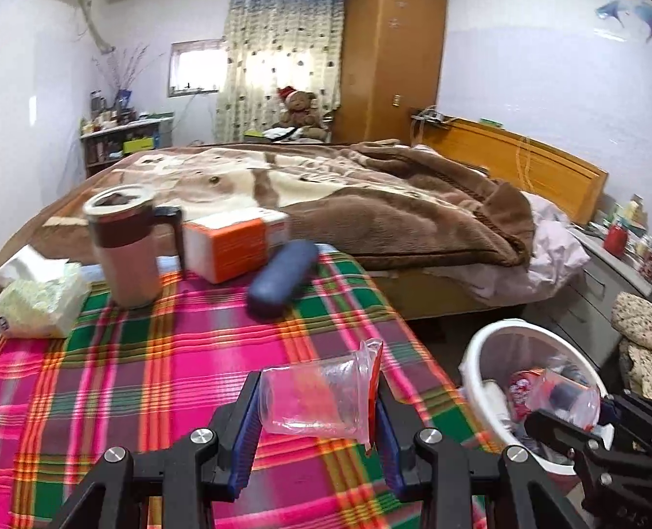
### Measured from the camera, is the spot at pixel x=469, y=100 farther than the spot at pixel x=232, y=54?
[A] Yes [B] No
B

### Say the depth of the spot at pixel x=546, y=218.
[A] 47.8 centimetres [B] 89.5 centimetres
B

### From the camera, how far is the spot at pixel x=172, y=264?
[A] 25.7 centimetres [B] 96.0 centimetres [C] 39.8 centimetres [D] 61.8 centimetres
C

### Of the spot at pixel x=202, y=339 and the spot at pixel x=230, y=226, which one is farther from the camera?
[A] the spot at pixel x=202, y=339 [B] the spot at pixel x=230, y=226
B

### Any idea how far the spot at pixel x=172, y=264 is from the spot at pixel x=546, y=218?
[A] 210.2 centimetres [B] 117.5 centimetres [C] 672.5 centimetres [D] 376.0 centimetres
B

